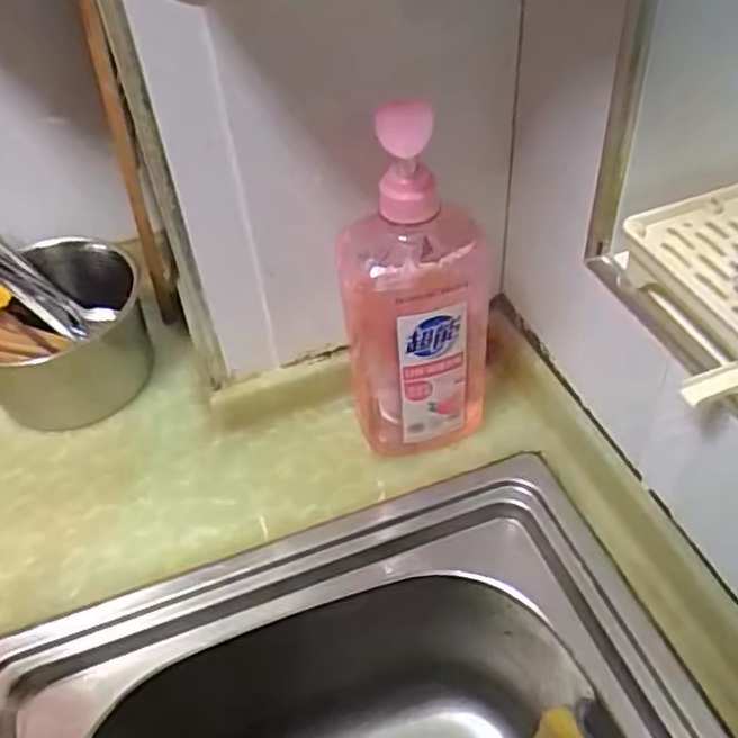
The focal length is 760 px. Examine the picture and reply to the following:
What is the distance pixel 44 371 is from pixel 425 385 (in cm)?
31.1

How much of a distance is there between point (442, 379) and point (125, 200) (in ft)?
1.147

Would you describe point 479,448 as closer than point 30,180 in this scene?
Yes

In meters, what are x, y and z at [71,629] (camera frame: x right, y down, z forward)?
(-0.198, 0.173, 0.503)

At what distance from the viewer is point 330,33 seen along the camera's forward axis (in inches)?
14.93

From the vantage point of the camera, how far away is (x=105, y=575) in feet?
1.739

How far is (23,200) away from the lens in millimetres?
703

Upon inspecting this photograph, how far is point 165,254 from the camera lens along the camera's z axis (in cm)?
72.8

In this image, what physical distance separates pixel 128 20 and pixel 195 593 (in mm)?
357

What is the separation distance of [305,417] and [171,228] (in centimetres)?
19.5

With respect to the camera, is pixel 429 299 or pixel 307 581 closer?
pixel 429 299

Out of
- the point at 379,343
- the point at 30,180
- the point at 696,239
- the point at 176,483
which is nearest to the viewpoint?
the point at 696,239

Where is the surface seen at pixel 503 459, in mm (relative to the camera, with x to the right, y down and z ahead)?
(102, 69, 577)

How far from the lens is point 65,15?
55.7cm

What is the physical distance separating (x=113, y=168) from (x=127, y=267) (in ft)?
0.283

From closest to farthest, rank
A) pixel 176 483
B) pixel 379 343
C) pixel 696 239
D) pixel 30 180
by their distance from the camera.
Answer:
pixel 696 239
pixel 379 343
pixel 176 483
pixel 30 180

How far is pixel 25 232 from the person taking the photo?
0.729m

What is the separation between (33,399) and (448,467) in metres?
0.343

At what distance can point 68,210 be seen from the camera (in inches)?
27.92

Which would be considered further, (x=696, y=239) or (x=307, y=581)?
(x=307, y=581)

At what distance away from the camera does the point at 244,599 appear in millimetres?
519

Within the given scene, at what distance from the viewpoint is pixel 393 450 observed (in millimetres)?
585

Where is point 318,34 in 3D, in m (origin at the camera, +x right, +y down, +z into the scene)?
(-0.025, -0.167, 0.378)
